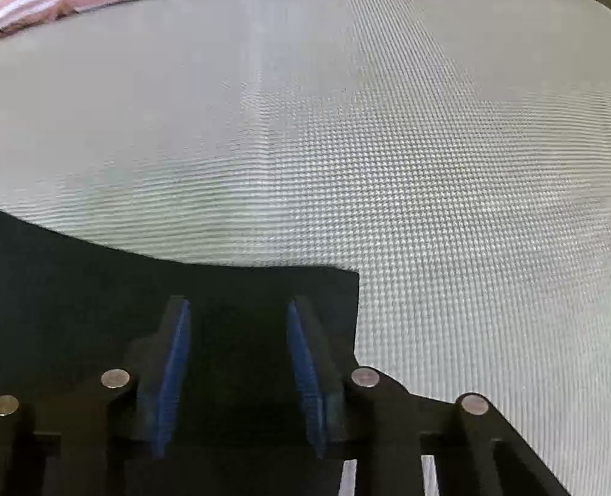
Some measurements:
> What's the depth of the surface at (388, 31) in this frame, in millimetres? No need to be exact.
Approximately 243 mm.
> From where this photo was taken, how far away is the surface at (20, 59), in millimetres? No need to be exact.
That's 280 mm.
> Locate the bare mattress with one point.
(483, 194)
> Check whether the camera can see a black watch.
no
